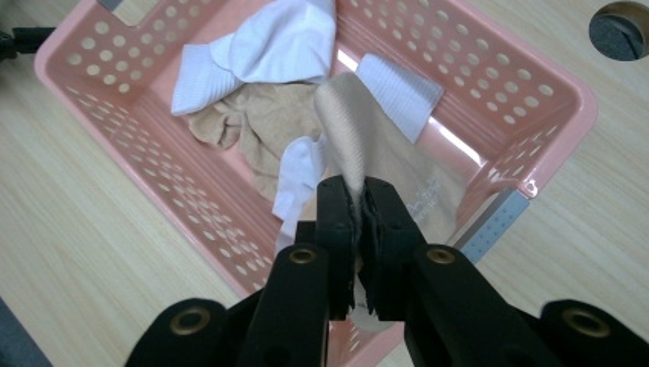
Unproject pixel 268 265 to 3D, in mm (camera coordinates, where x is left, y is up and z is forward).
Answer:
(40, -59, 240)

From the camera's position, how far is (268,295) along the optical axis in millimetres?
60

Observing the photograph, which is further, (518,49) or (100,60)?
(100,60)

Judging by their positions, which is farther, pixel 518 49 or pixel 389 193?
pixel 518 49

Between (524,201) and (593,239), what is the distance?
0.12 meters

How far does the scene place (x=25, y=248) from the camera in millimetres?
302

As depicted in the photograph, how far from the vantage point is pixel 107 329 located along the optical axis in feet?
0.92

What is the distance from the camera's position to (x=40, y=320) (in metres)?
0.29

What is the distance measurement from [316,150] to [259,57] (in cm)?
9.4

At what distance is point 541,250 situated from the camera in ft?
0.80

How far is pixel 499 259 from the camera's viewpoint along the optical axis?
0.24 m

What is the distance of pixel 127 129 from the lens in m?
0.25

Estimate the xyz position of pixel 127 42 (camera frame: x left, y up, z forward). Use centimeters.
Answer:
(15.3, 11.1, 25.8)

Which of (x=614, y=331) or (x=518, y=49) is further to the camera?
(x=518, y=49)

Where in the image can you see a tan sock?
[368, 144]

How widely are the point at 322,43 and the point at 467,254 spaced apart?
192 millimetres

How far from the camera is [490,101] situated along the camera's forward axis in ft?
0.77

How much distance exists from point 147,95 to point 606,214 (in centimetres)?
38.4

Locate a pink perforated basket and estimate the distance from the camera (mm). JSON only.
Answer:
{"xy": [92, 115], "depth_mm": 223}
